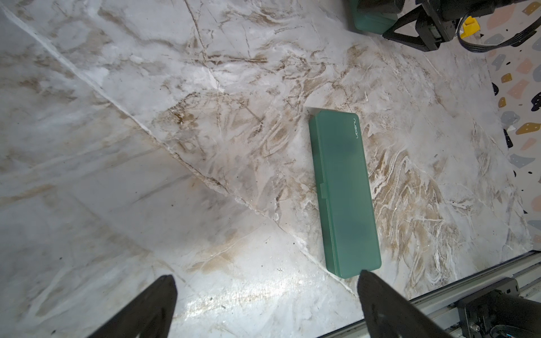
Is the dark green case at (344, 197) located at the right of the gripper, in this picture?
yes

How far forward, along the gripper's axis, is the dark green case at (344, 197) from the tips of the jaws? Use a full sentence.
Along the tool axis, the dark green case at (344, 197) sits beyond the tool tip by 135 millimeters.

